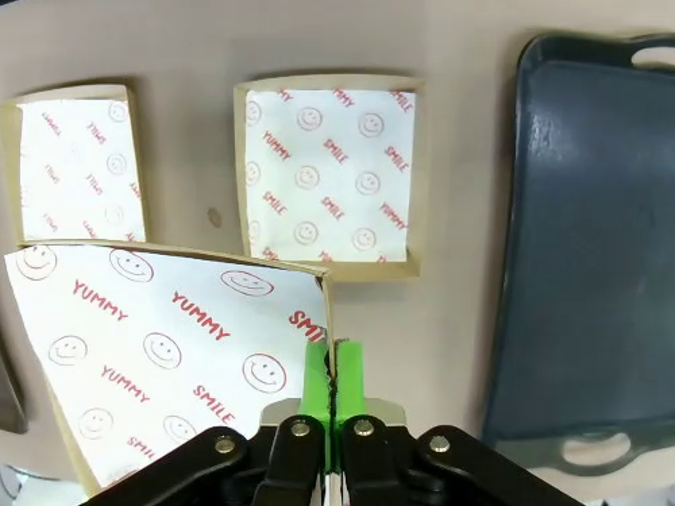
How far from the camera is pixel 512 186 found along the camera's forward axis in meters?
0.340

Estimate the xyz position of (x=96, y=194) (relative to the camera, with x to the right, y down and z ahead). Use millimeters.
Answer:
(-201, -48, 374)

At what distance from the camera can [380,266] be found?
1.259ft

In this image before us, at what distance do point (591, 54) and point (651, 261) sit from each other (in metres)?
0.187

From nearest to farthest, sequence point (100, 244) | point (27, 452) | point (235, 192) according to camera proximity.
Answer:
1. point (100, 244)
2. point (235, 192)
3. point (27, 452)

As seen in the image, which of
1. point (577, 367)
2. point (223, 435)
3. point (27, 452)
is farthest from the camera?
point (27, 452)

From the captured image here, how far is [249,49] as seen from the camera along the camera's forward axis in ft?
1.083

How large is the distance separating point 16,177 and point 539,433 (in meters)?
0.555

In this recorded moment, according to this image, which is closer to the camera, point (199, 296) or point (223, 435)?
point (223, 435)

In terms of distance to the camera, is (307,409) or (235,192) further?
(235,192)

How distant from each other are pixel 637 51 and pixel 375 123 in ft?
0.706

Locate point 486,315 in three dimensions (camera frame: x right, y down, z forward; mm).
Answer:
(126, 53, 400)

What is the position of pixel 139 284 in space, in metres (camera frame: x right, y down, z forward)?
(-0.066, 0.011, 0.156)

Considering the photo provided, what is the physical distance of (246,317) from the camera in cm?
15.2

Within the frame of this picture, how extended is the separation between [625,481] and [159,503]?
0.596m

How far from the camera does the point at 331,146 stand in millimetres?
354

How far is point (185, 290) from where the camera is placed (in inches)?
6.02

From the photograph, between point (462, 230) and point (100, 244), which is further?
point (462, 230)

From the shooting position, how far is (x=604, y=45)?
29.3 centimetres

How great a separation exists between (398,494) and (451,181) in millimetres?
303

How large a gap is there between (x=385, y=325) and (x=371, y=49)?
0.221 metres

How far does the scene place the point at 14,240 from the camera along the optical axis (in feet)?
1.301

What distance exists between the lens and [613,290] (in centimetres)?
38.0
